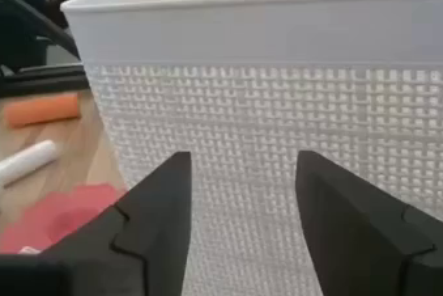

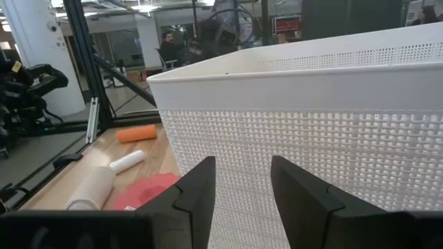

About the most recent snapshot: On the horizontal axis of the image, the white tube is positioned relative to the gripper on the left.
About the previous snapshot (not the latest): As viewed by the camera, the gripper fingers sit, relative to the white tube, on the right.
